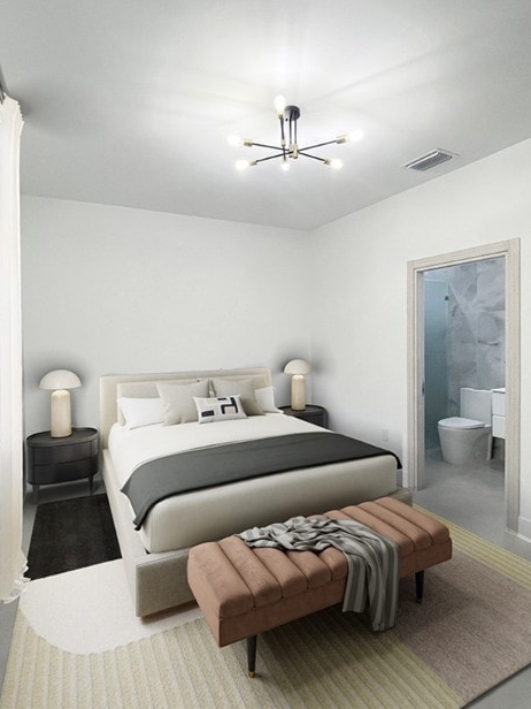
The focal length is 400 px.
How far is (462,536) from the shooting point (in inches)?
117

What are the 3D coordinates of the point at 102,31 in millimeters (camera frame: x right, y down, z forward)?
(-701, -1386, 1677)

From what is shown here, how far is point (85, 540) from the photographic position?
2.88m

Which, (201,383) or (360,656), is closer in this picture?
(360,656)

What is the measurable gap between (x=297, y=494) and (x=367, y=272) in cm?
262

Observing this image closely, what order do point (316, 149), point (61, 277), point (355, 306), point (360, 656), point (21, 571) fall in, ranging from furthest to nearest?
point (355, 306) > point (61, 277) > point (316, 149) > point (21, 571) > point (360, 656)

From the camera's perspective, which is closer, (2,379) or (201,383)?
(2,379)

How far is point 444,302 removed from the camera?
5375 mm

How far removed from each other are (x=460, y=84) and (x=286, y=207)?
2.17 metres

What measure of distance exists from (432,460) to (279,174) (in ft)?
11.6

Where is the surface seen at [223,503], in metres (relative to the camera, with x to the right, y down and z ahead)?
(-0.24, 0.83, 2.26)

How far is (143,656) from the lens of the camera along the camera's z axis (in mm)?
1843

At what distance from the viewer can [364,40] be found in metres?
1.81

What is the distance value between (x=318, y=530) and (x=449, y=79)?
2442 millimetres

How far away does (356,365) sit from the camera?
449 centimetres

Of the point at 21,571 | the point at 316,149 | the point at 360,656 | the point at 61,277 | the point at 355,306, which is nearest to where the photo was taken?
the point at 360,656

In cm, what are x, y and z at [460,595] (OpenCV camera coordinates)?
(107, 132, 231)

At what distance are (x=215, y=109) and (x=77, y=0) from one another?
0.92m

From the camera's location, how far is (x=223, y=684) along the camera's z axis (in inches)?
67.4

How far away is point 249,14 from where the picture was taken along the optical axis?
162 cm

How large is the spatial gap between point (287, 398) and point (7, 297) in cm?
352

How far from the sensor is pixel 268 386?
15.5 feet

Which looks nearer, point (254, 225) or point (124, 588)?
point (124, 588)
